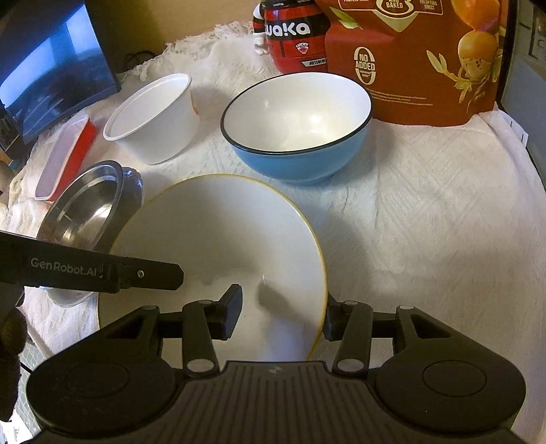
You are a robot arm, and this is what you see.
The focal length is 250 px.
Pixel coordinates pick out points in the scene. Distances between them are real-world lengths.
I'd like to know the distance between the spot at [356, 58] and the spot at [85, 120].
Answer: 46.2 cm
I'd like to know the distance between the spot at [344, 264] and the spot at [113, 382].
Answer: 18.1 cm
I'd like to know the distance between the spot at [245, 32] and the spot at [189, 183].
Answer: 33.9 cm
Looking at this photo, would you say the spot at [113, 382] is nearer to the camera than the spot at [356, 58]? (yes/no)
Answer: Yes
50 cm: is the spot at [344, 264] farther than that from the camera? (yes/no)
Answer: No
Please report the distance between the lens and the spot at [329, 285].
Answer: 19.0 cm
